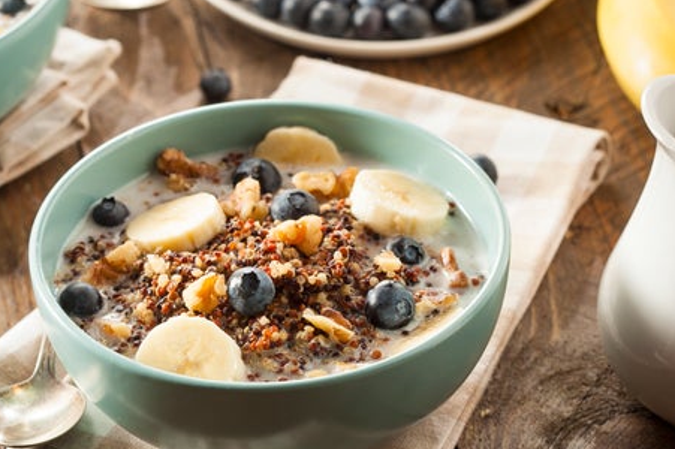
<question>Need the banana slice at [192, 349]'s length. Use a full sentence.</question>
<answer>Measured end to end, the banana slice at [192, 349] is approximately 3 cm.</answer>
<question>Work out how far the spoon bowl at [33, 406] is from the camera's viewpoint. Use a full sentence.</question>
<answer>From where the picture was taken, the spoon bowl at [33, 406] is about 67 cm away.</answer>
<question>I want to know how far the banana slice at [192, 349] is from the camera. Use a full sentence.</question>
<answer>The banana slice at [192, 349] appears at a camera distance of 62 cm.</answer>
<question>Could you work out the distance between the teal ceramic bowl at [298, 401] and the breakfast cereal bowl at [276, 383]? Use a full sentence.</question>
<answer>The distance separating the teal ceramic bowl at [298, 401] and the breakfast cereal bowl at [276, 383] is roughly 1 cm.</answer>
